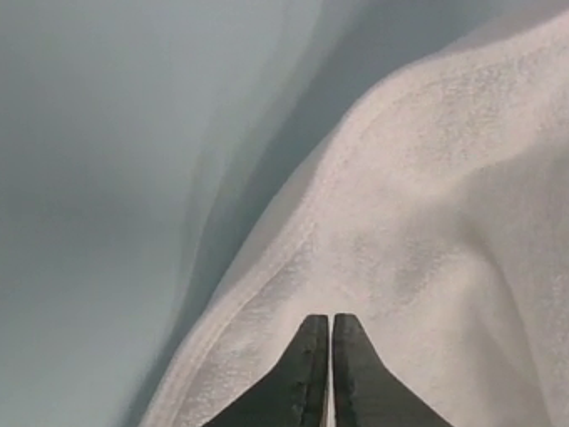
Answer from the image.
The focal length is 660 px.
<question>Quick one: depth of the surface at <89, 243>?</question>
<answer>6.1 in</answer>
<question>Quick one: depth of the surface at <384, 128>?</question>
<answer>7.2 in</answer>
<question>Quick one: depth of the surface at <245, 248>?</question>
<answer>7.0 in</answer>
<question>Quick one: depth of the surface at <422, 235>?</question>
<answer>7.9 in</answer>
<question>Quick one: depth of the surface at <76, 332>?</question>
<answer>6.2 in</answer>
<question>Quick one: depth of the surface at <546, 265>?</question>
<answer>7.9 in</answer>
